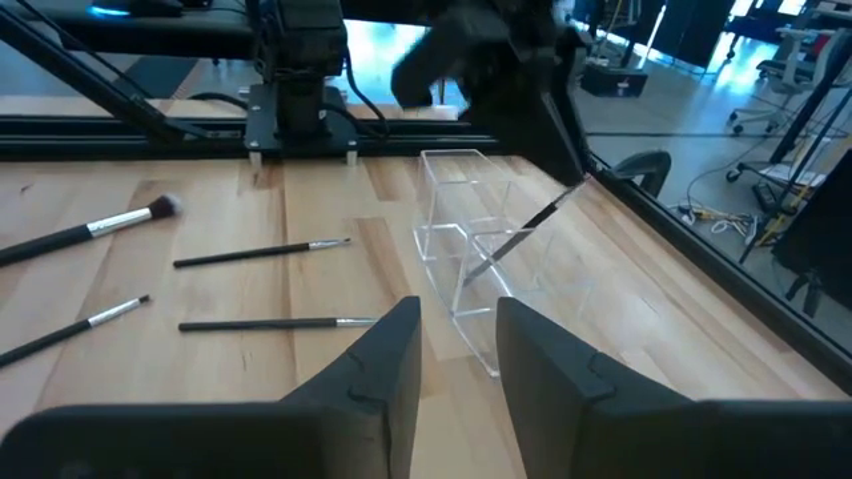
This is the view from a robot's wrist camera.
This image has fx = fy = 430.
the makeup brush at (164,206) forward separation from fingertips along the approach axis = 26.4 cm
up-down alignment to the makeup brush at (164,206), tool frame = 4.7 cm down
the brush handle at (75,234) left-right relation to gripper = left
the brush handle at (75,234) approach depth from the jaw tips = 21.9 cm
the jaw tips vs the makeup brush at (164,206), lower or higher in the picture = lower
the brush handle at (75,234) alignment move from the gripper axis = 28.3 cm to the left, then 5.6 cm down
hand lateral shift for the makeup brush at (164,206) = 23.6 cm to the left
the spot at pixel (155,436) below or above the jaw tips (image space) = below
